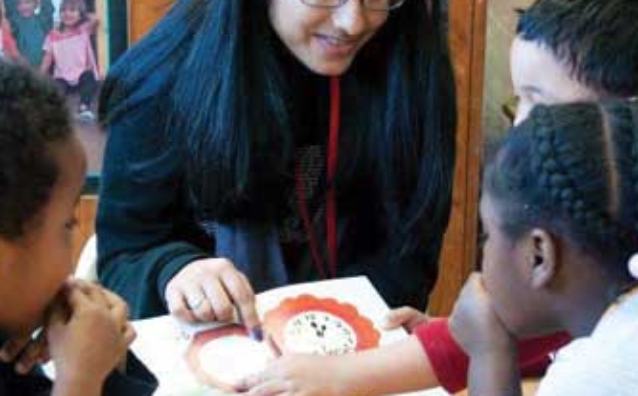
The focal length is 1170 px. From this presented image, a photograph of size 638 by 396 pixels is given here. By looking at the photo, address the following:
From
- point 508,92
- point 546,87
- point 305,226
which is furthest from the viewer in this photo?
point 508,92

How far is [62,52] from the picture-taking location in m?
2.46

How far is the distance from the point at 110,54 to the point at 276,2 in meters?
1.05

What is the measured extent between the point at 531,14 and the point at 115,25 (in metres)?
1.23

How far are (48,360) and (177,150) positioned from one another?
0.59 metres

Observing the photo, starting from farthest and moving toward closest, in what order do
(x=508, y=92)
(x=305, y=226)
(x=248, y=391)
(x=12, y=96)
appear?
1. (x=508, y=92)
2. (x=305, y=226)
3. (x=248, y=391)
4. (x=12, y=96)

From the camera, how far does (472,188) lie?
8.28ft

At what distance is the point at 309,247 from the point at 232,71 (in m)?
0.28

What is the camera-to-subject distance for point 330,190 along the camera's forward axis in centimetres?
162

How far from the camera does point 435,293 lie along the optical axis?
2.61 metres

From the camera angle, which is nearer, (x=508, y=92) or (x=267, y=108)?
(x=267, y=108)

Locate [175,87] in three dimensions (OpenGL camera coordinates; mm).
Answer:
(-190, 147, -1546)

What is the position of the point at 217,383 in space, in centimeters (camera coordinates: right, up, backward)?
(-10, -19, -119)

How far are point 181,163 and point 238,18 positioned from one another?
0.72 feet

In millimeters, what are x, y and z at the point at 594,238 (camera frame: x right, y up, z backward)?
(222, -32, -948)

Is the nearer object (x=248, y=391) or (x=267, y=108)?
(x=248, y=391)

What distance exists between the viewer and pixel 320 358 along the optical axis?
46.3 inches

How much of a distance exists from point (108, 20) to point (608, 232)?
1678mm

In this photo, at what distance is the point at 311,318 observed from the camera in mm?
1298

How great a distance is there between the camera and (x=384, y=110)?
1589 mm

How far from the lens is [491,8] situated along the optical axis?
2968 mm

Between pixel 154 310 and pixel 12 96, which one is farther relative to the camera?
pixel 154 310

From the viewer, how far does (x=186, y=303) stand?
131 centimetres
